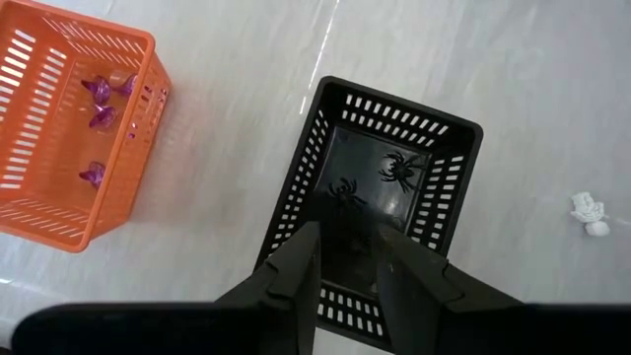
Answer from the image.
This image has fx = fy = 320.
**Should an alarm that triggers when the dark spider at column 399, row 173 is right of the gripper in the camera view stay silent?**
no

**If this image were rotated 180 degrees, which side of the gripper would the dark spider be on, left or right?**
left

